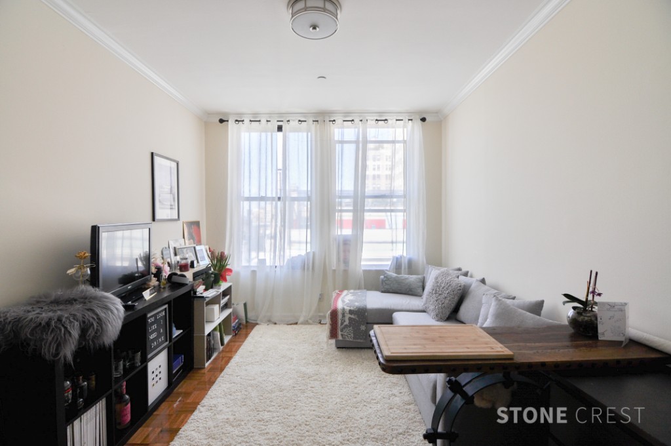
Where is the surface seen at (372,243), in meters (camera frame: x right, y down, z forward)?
(0.50, 0.28, 4.23)

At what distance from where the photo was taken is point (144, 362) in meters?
2.20

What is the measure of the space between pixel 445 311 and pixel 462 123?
83.4 inches

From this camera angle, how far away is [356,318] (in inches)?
131

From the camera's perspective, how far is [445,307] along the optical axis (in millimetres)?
2926

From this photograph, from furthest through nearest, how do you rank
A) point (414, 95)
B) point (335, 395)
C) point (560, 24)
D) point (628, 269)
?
1. point (414, 95)
2. point (335, 395)
3. point (560, 24)
4. point (628, 269)

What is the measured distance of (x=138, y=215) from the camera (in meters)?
2.82

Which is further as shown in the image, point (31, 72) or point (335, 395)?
point (335, 395)

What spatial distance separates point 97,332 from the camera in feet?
5.33

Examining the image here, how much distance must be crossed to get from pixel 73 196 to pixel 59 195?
10 cm

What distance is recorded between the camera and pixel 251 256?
4242 millimetres

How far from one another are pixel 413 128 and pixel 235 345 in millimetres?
3462

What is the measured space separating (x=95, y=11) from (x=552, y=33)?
9.83ft

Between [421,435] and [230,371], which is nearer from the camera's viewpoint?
[421,435]

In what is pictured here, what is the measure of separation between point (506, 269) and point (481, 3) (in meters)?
1.99

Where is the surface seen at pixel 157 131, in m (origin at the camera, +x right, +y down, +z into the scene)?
(-1.77, -0.91, 3.12)

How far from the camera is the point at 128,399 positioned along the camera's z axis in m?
2.03

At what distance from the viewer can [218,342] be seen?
10.9 ft

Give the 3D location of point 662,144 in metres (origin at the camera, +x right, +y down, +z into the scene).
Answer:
(1.43, -0.34, 1.38)

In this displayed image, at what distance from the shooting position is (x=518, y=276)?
2.50 m

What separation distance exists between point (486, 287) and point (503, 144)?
1252 millimetres

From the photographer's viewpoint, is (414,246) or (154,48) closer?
(154,48)

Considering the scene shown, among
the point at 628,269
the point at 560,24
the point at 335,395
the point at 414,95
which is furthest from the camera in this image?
the point at 414,95
